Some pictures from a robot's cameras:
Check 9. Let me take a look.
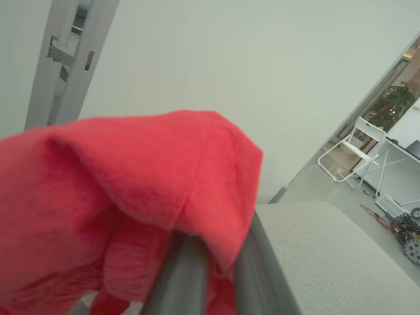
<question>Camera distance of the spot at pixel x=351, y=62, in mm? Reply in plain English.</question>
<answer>Maybe 777 mm.</answer>
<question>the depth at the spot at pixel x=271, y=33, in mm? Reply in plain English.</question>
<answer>The spot at pixel x=271, y=33 sits about 554 mm away.</answer>
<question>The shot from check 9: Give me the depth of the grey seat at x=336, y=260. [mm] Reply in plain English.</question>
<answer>Looks like 541 mm.</answer>
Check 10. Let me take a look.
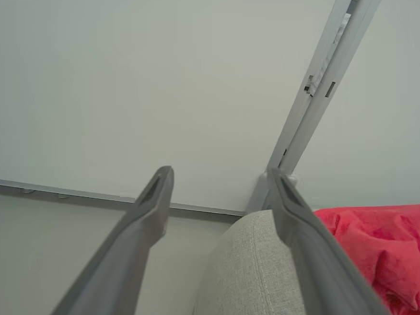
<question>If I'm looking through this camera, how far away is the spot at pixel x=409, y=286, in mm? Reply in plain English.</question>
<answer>About 193 mm from the camera.</answer>
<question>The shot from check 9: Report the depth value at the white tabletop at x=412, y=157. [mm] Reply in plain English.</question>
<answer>2919 mm from the camera.</answer>
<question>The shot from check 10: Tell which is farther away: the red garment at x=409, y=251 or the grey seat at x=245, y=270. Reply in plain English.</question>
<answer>Probably the grey seat.</answer>
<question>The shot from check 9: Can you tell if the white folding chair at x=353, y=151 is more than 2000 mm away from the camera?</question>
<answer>yes</answer>
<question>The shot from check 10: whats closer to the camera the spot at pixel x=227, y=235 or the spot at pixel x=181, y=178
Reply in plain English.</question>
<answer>The spot at pixel x=227, y=235, by the look of it.</answer>
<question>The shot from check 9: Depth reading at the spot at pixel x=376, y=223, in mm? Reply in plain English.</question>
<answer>I'd estimate 2476 mm.</answer>
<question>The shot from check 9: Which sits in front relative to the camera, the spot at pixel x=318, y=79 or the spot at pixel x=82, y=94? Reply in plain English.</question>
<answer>Looks like the spot at pixel x=82, y=94.</answer>
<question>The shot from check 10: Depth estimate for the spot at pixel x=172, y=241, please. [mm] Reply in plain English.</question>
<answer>It's about 679 mm away.</answer>
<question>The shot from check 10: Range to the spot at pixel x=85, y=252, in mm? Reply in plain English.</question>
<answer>Estimated at 598 mm.</answer>
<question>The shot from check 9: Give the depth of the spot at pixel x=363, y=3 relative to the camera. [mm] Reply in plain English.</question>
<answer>Somewhere near 620 mm.</answer>
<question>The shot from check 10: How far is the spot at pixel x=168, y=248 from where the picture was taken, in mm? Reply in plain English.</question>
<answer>It's roughly 658 mm from the lens.</answer>
